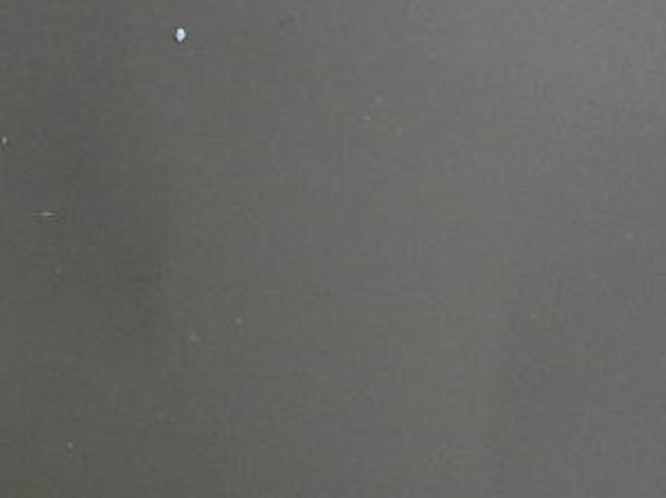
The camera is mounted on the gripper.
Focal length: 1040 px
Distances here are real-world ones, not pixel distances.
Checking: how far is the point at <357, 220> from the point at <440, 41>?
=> 5.5 cm.
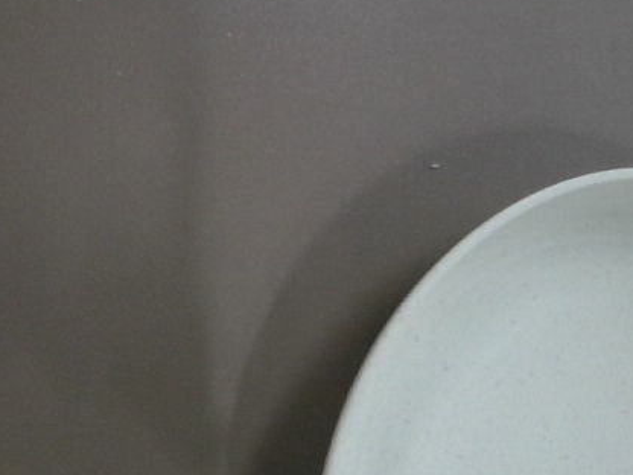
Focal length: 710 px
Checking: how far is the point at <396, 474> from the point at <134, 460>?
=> 6.7 cm.
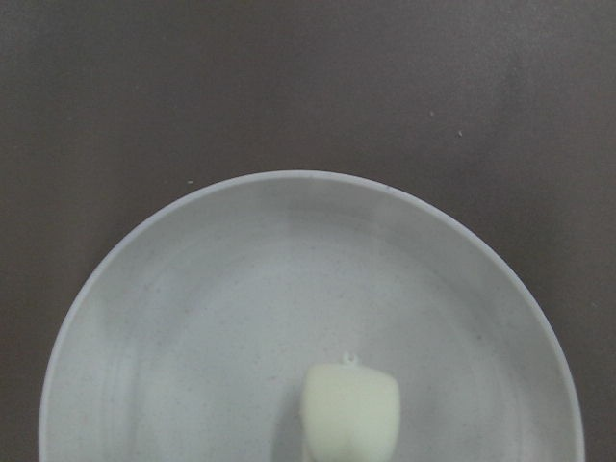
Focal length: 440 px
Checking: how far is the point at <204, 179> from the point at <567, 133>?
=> 15.8 cm.
